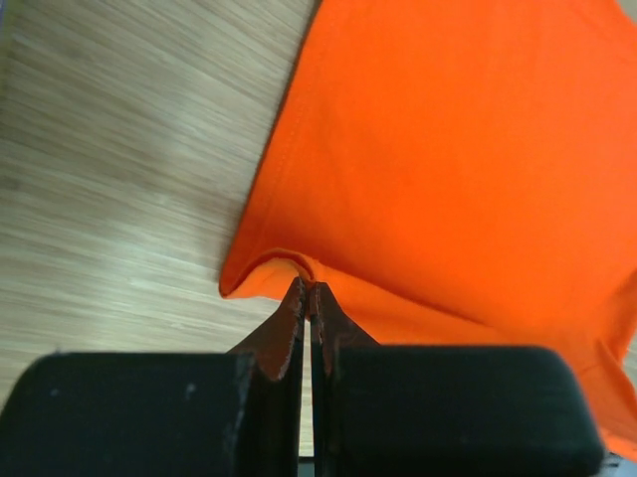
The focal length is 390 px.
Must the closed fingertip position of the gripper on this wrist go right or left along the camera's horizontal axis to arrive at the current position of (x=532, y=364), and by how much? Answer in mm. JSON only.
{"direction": "right", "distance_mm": 22}

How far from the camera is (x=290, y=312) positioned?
108mm

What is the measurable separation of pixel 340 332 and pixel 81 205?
0.170 m

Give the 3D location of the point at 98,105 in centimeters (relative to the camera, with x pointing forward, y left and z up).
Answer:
(18.9, 10.8, 6.6)

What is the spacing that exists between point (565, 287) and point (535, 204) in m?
0.131

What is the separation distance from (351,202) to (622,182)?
1.108ft

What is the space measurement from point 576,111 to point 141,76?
356 millimetres

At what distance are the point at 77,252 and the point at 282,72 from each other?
0.150 meters

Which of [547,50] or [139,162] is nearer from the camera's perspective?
[139,162]

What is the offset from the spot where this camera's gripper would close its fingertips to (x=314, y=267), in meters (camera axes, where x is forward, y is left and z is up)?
(0.111, 0.000, 0.000)

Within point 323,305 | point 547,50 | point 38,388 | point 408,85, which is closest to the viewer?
point 38,388

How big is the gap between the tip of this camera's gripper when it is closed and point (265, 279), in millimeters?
106

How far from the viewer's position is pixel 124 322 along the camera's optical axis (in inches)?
8.96

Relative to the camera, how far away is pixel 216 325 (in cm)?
25.5

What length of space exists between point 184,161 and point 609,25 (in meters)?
0.365

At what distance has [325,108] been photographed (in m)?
0.243

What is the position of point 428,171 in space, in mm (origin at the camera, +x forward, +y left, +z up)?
(294, -82, 52)

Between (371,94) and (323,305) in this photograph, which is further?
(371,94)

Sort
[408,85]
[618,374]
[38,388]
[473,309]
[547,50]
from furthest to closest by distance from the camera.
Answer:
[618,374] > [473,309] > [547,50] > [408,85] > [38,388]

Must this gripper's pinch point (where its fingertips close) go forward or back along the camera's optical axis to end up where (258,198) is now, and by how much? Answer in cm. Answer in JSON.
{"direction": "forward", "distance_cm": 9.1}

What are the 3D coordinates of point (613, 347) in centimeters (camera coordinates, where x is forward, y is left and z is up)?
(50.1, -38.2, -13.9)

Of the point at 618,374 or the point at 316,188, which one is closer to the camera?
the point at 316,188

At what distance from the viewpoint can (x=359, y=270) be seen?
0.959 feet

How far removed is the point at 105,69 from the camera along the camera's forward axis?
7.31 inches

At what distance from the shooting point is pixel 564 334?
456 mm

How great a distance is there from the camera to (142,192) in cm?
21.0

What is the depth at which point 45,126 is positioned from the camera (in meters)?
0.182
